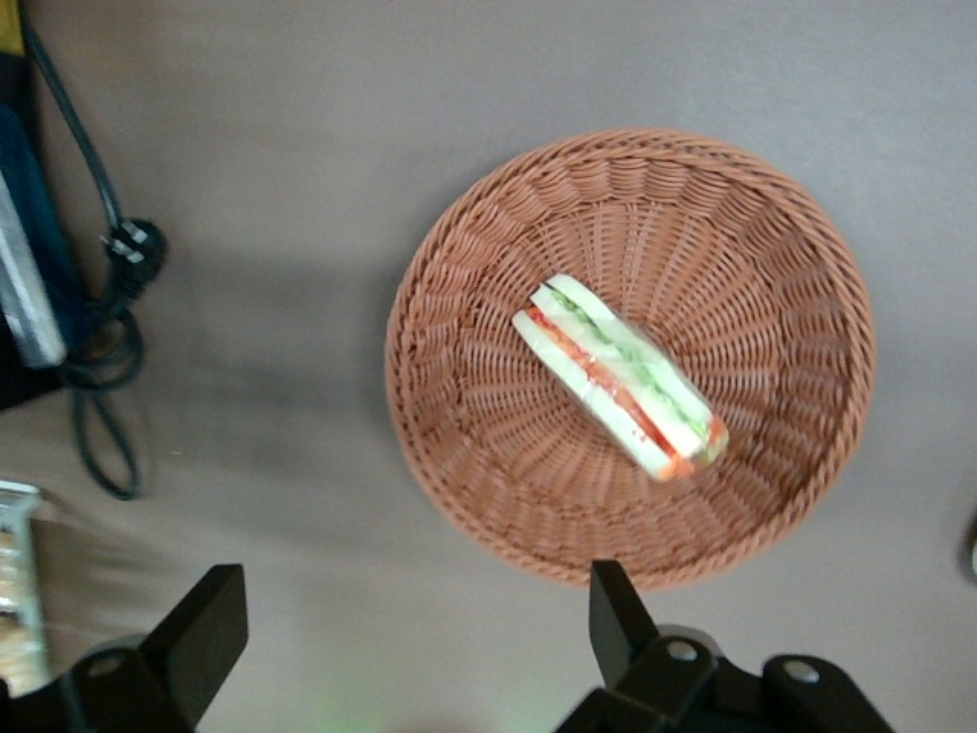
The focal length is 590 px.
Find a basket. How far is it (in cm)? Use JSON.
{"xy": [699, 243], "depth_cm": 37.1}
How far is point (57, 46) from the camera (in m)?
0.387
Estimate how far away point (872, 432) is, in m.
0.407
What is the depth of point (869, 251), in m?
0.371
